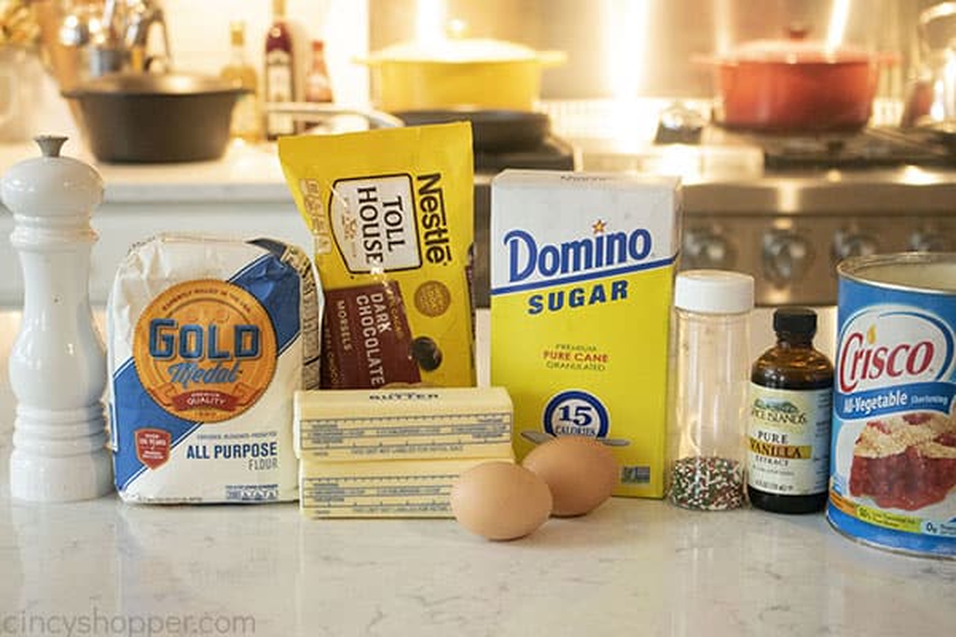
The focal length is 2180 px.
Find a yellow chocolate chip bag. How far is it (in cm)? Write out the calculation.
Location: (391, 250)
Opposite edges: (375, 132), (410, 381)
Size in the image = sqrt((410 - 375)**2 + (381 - 132)**2) = 251 px
Actual size ~ 15.3 cm
Distance = focal length * actual size / size in the image = 2180 * 15.3 / 251 = 132.9 cm
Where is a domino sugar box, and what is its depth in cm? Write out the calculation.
Location: (587, 311)
Opposite edges: (571, 174), (615, 492)
Size in the image = sqrt((615 - 571)**2 + (492 - 174)**2) = 321 px
Actual size ~ 19.1 cm
Distance = focal length * actual size / size in the image = 2180 * 19.1 / 321 = 129.7 cm
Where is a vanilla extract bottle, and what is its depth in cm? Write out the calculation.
Location: (791, 419)
Opposite edges: (786, 511), (795, 308)
Size in the image = sqrt((795 - 786)**2 + (511 - 308)**2) = 203 px
Actual size ~ 11.7 cm
Distance = focal length * actual size / size in the image = 2180 * 11.7 / 203 = 125.6 cm
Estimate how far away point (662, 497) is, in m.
1.31
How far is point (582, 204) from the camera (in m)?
1.28
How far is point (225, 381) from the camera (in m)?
1.27
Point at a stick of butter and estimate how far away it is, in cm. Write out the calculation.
Location: (403, 424)
Opposite edges: (295, 425), (510, 422)
Size in the image = sqrt((510 - 295)**2 + (425 - 422)**2) = 215 px
Actual size ~ 12.3 cm
Distance = focal length * actual size / size in the image = 2180 * 12.3 / 215 = 124.7 cm
